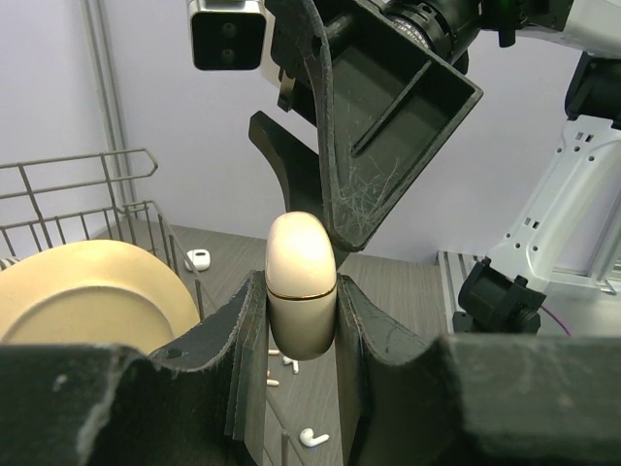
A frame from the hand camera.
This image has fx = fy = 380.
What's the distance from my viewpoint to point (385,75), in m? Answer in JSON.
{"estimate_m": 0.158}
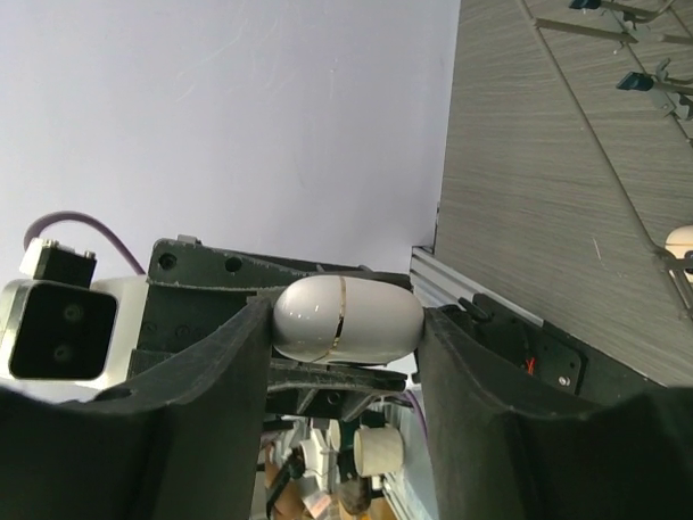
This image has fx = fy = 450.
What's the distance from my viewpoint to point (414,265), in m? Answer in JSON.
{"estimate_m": 0.819}
